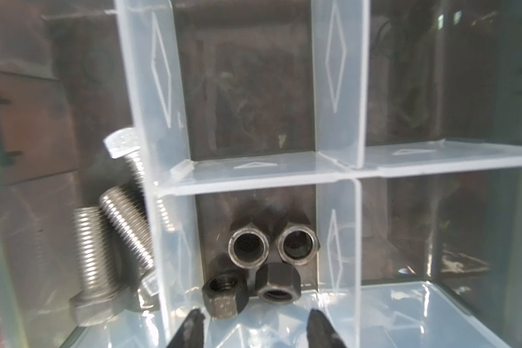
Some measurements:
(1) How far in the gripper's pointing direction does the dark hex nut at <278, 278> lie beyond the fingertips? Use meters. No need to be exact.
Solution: About 0.03 m, forward only.
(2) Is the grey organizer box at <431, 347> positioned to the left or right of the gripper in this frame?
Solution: Looks like right.
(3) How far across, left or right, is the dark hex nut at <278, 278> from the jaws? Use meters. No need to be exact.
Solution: About 0.01 m right.
